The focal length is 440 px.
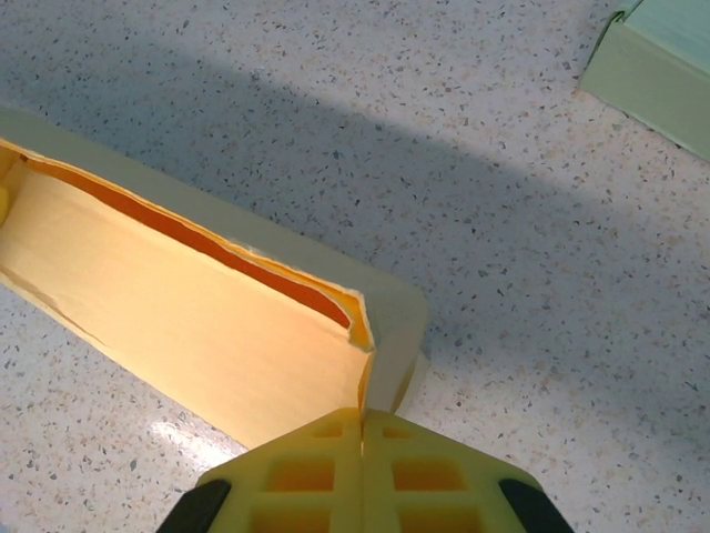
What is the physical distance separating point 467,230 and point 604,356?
0.082 m

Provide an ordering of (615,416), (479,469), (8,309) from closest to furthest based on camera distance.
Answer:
(479,469) → (615,416) → (8,309)

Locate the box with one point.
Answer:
(201, 322)

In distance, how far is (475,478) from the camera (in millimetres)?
63

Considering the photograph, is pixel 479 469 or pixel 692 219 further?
pixel 692 219

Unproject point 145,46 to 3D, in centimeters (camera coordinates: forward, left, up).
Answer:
(27.0, 13.2, 14.1)

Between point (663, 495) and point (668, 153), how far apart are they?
0.149 metres

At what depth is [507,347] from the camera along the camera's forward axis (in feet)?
0.648

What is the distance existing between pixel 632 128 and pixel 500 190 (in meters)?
0.068

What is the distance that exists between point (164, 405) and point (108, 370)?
4.0cm

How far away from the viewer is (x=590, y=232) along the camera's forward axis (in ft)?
0.654

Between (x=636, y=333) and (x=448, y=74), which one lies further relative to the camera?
(x=448, y=74)

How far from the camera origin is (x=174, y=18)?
269 mm

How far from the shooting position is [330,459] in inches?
2.77

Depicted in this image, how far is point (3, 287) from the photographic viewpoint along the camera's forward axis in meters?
0.257

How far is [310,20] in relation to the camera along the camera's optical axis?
24.9 cm

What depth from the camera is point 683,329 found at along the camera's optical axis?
0.607ft

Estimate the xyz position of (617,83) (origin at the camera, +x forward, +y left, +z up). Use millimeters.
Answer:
(195, -118, 85)
